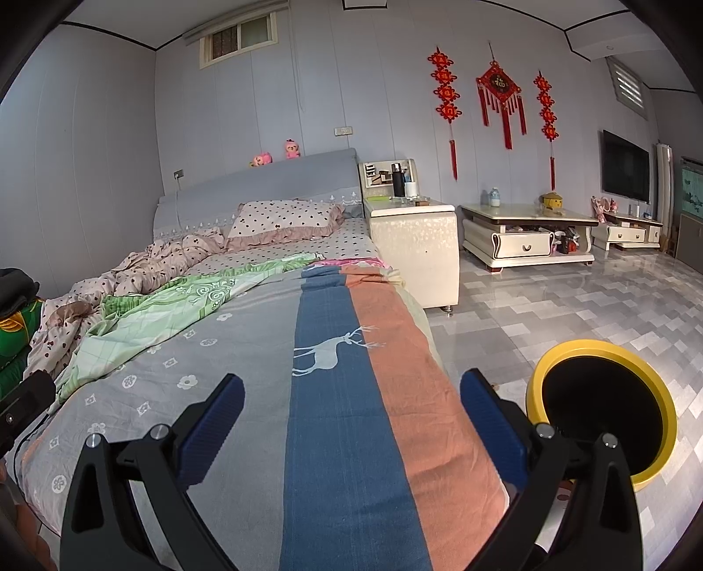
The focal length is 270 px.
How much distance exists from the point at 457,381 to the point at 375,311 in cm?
66.6

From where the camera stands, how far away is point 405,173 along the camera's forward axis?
6.561ft

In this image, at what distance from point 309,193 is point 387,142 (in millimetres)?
880

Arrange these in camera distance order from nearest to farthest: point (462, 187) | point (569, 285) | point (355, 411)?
1. point (355, 411)
2. point (569, 285)
3. point (462, 187)

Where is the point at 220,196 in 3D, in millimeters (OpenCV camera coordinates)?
(-1136, -895, 2022)

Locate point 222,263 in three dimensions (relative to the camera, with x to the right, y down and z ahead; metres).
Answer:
(-0.741, -0.205, 1.421)

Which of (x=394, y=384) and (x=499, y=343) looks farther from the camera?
(x=499, y=343)

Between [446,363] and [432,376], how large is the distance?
0.814 m

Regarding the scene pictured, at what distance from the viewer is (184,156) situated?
6.859 feet

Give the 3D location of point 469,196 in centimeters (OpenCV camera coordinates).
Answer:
(113.9, -99.1, 230.3)

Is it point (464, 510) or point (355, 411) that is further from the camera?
point (355, 411)

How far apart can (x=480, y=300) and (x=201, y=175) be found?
271.6 centimetres

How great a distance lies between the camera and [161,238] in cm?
205.3

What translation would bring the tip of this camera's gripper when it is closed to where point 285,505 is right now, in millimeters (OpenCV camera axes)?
(-70, 178, 86)

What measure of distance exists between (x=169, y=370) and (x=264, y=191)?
185.8 centimetres

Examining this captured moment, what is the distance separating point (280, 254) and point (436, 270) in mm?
858

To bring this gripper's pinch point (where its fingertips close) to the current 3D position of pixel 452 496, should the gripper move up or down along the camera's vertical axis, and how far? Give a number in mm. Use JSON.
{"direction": "down", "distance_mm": 159}

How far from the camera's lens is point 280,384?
41.4 centimetres

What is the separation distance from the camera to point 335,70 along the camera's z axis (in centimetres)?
179.7

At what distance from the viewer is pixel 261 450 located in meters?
0.290

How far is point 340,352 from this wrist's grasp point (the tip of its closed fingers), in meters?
0.332

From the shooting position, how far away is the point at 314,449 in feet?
0.928

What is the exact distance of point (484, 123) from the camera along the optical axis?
1.964 meters

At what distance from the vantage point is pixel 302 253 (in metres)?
1.346

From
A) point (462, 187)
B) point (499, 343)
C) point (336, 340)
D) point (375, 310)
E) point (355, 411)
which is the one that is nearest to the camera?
point (355, 411)

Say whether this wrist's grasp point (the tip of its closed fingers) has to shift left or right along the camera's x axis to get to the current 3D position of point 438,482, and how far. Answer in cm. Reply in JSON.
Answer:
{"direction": "right", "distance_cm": 8.8}

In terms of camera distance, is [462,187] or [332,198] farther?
[462,187]
